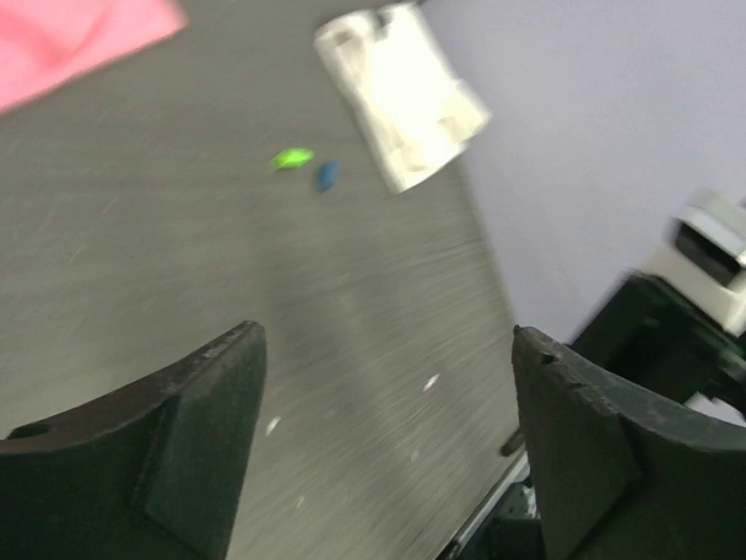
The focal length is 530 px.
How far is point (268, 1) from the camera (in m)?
0.559
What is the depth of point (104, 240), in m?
0.343
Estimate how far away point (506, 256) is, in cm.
86.7
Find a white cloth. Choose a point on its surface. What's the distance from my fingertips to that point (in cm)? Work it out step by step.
Where the fingertips would meet: at (387, 332), depth ≈ 14.9 cm
White cloth: at (420, 111), depth ≈ 72.1 cm
Ahead = object depth - fingertip depth = 72.1 - 14.9 = 57.2 cm
Right of the fingertips ≈ 3.5 cm
Down from the fingertips ≈ -23.2 cm
Straight-line distance = sqrt(ahead^2 + right^2 + down^2) = sqrt(57.2^2 + 3.5^2 + (-23.2)^2) = 61.8 cm
